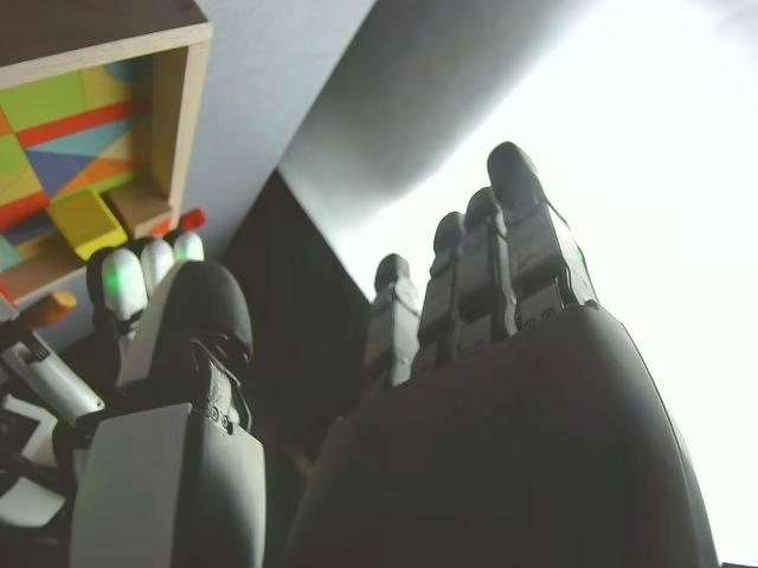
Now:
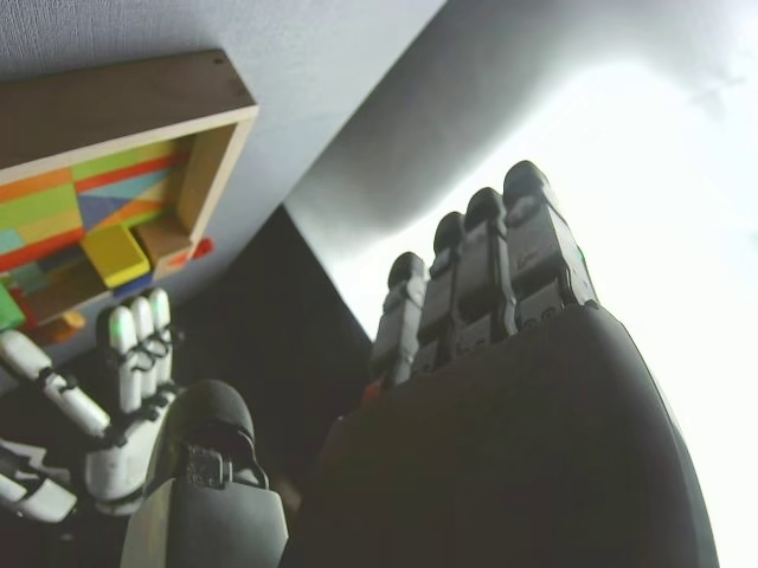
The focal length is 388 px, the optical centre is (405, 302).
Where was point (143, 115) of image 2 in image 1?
[65, 32]
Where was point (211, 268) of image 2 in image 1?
[207, 243]
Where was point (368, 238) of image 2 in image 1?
[371, 205]
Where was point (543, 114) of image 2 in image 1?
[557, 53]
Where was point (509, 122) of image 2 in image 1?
[520, 65]
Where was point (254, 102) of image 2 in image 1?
[205, 19]
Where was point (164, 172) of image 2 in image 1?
[124, 122]
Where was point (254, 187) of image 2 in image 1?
[240, 148]
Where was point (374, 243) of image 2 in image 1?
[380, 210]
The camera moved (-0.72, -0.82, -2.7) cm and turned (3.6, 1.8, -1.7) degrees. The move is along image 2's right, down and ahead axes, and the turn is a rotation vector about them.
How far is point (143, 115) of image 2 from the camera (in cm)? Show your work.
Match in image 1: (65, 32)
Lens distortion: too large to triangulate
Estimated depth ≈ 14.1 cm
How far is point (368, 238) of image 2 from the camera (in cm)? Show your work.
Match in image 1: (371, 205)
Lens distortion: small
Without the rotation = (371, 205) rotated by (-3.6, -1.8, 1.7) degrees = (362, 229)
Parallax in y = 229 - 238 = -9 px, too small to triangulate
Estimated depth ≈ 58.3 cm
